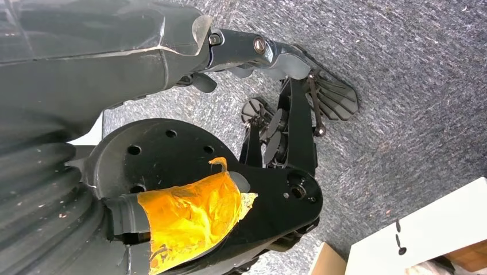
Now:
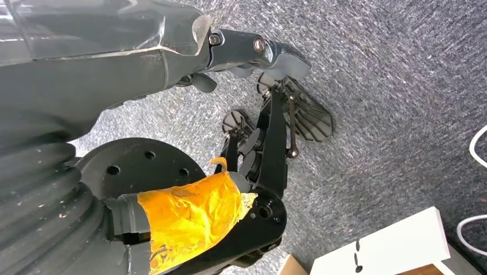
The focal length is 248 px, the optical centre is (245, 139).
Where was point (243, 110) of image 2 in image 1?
[261, 98]
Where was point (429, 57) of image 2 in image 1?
[464, 9]
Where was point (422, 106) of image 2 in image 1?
[460, 66]
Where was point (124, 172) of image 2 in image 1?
[145, 152]
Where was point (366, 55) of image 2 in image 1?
[388, 19]
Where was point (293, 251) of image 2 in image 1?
[327, 238]
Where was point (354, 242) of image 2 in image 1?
[393, 223]
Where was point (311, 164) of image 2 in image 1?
[338, 145]
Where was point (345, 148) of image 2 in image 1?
[374, 123]
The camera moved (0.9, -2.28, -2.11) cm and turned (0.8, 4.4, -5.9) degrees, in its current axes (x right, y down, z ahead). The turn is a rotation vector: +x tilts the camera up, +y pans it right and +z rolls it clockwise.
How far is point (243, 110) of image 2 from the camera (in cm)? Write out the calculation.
In image 1: (261, 98)
Lens distortion: small
Without the rotation = (261, 98) rotated by (-0.8, -4.4, 5.9) degrees = (246, 103)
Shift in y = 103 − 110 = -7 px, too small to triangulate
Depth ≈ 78.9 cm
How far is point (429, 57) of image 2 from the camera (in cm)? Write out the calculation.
In image 1: (464, 9)
Lens distortion: small
Without the rotation = (464, 9) rotated by (-0.8, -4.4, 5.9) degrees = (442, 42)
Shift in y = 42 − 57 = -15 px
Pixels from centre = 42 − 139 = -97 px
Depth = (focal length × move down − pixels from centre × move ahead) ÷ shift = (248 × (-2.28) − (-97) × (-2.11)) ÷ (-15) = (-565.44 − 204.67) ÷ (-15) = -770.11 ÷ (-15) = 51.3 cm
